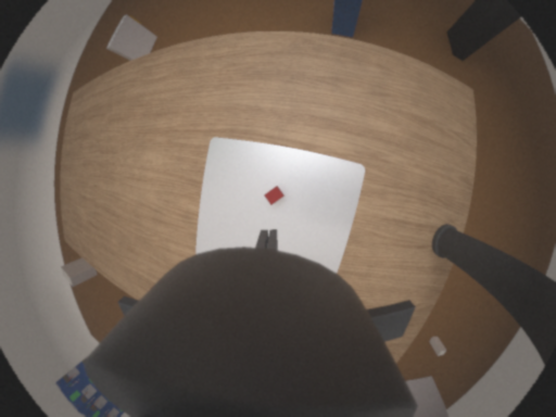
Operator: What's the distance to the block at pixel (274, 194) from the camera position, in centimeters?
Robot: 40.7
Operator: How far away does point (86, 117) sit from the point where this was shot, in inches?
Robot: 20.6
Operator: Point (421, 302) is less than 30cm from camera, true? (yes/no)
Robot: no
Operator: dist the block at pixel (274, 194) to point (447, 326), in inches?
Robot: 85.7
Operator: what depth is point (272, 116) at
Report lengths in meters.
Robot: 0.407
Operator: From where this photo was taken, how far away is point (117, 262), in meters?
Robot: 0.579
